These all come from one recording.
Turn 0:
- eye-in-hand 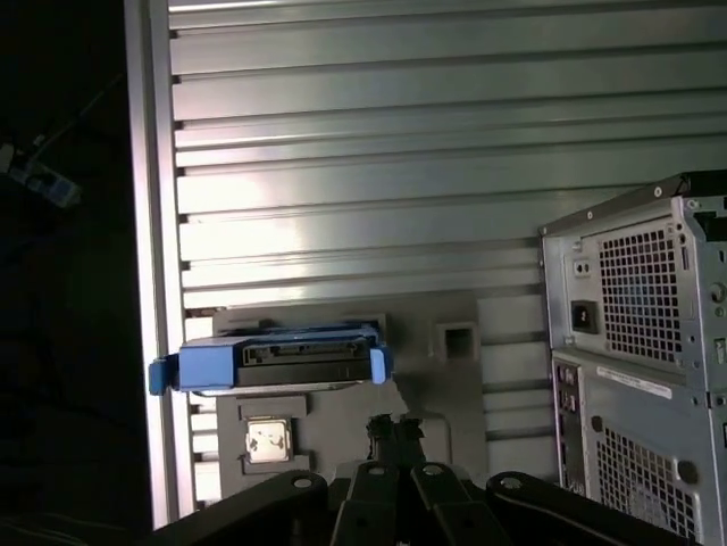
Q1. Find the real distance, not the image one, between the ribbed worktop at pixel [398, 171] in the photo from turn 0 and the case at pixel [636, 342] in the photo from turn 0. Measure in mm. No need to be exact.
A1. 215

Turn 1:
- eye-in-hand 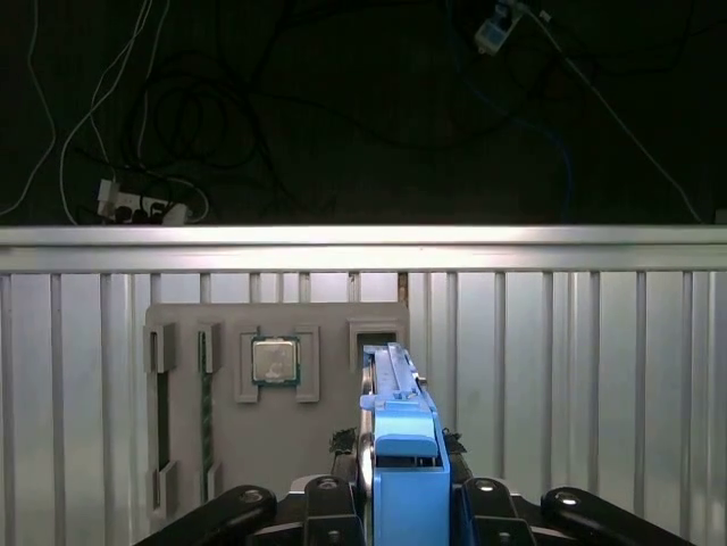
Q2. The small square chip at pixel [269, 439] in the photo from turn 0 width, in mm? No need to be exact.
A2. 35

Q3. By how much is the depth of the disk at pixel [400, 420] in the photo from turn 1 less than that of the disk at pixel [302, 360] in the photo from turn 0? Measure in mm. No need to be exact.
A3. 89

